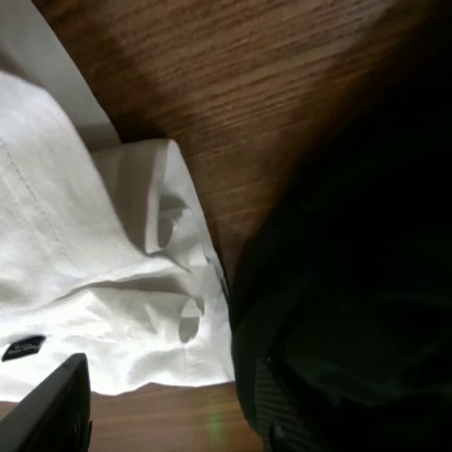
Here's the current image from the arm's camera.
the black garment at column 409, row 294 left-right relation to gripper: Right
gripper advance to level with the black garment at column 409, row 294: 0.8 inches
